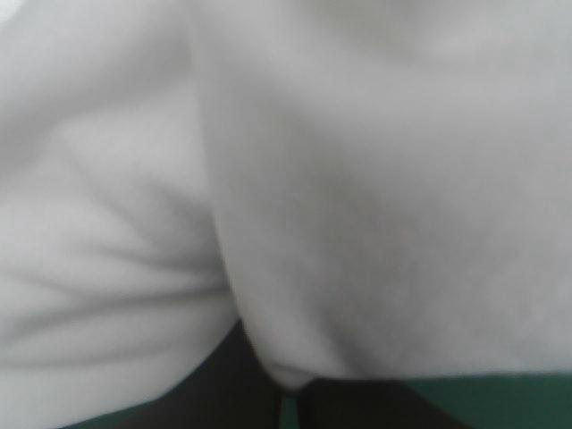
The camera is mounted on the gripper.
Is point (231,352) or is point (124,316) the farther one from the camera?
point (124,316)
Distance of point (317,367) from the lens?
~78 mm
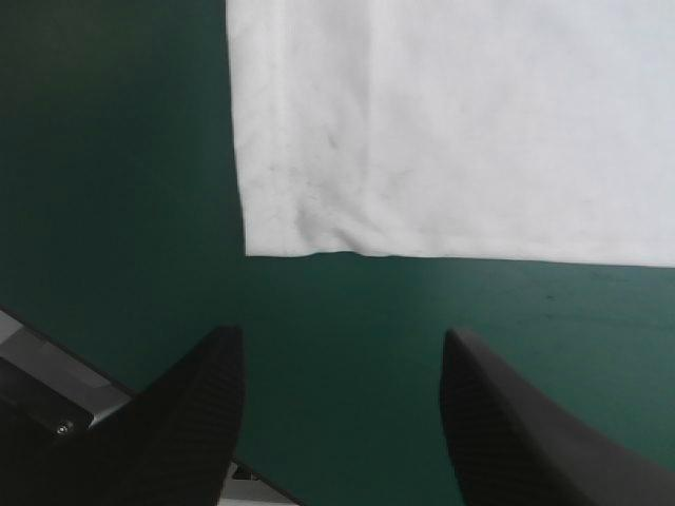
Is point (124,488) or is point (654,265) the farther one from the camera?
point (654,265)
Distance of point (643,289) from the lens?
~201 mm
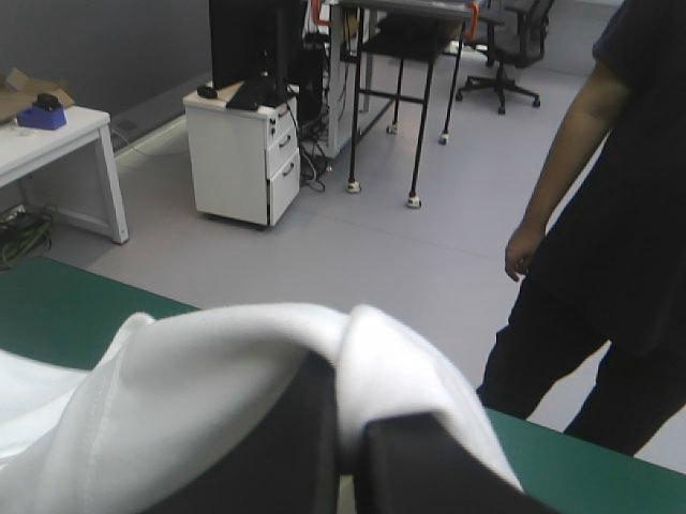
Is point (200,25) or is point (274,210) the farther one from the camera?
point (200,25)
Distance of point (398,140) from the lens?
~3724 mm
